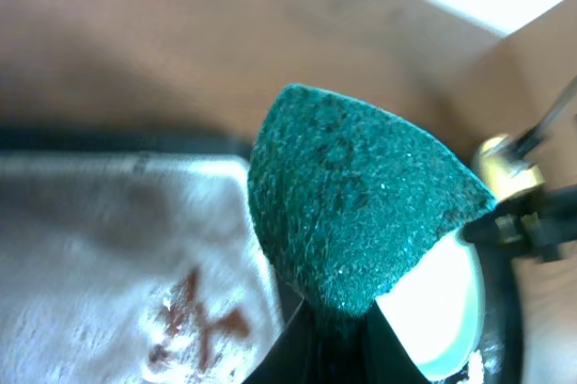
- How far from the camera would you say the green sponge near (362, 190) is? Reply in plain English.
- The green sponge near (362, 190) appears at a camera distance of 3 inches.
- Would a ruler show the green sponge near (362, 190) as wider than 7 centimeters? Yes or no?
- no
